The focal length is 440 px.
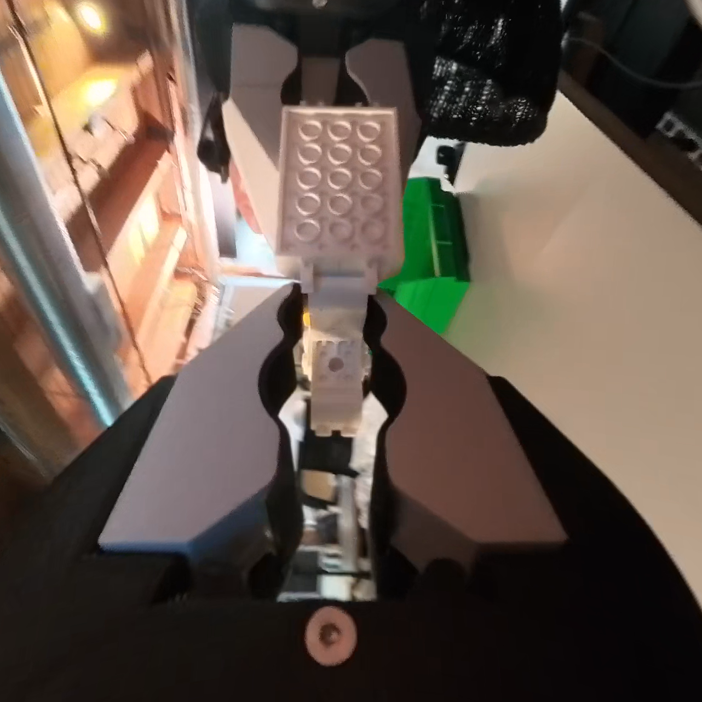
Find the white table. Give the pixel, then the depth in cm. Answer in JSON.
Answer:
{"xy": [636, 350], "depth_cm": 30.9}

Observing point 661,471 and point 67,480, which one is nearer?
point 67,480

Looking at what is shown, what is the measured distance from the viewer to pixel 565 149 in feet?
1.317

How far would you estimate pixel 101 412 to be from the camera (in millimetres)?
3672

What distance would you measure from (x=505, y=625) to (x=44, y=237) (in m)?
3.181

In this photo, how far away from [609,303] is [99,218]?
5.552 m

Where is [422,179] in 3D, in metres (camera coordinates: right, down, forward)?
(0.112, -0.273, 0.692)

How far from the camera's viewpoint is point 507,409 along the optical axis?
8.9 cm

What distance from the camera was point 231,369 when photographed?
97mm

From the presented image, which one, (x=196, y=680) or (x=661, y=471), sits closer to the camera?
(x=196, y=680)

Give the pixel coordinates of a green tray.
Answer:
[431,253]

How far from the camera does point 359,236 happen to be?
0.367 feet

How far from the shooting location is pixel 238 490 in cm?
7.1

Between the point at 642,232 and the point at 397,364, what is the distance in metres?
0.294

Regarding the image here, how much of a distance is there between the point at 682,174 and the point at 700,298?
9.5 cm

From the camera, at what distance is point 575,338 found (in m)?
0.376

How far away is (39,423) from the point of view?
315.3 cm

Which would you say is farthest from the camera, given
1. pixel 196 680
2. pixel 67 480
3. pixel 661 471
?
pixel 661 471

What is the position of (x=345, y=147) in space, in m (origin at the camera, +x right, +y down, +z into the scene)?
(-0.002, -0.056, 0.118)

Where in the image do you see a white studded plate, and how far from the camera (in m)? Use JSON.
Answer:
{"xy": [337, 183], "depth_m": 0.116}
